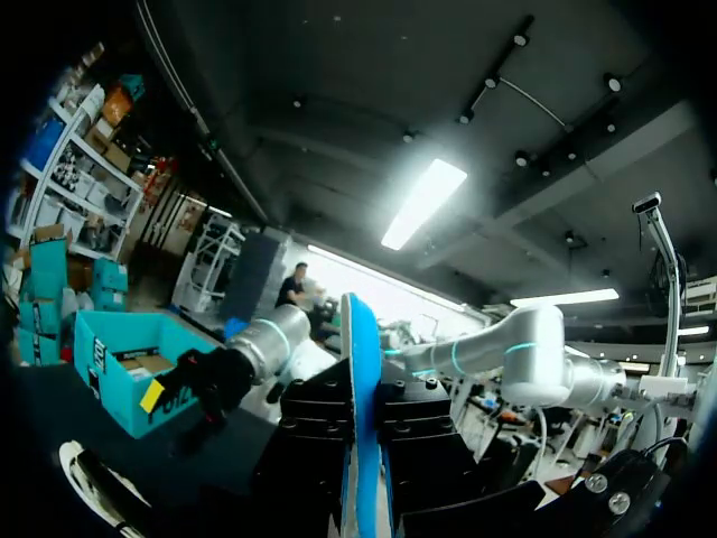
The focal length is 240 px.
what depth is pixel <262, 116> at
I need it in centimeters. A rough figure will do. I'd say 218 centimeters.
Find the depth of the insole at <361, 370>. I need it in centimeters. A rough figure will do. The depth is 9 centimeters.
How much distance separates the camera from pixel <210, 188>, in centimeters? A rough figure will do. 349 centimeters from the camera.
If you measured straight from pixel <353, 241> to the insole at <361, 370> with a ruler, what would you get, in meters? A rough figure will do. Best guess: 4.56 meters.
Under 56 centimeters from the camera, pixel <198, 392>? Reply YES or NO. YES
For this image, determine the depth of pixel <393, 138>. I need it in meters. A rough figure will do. 2.04 meters, roughly.
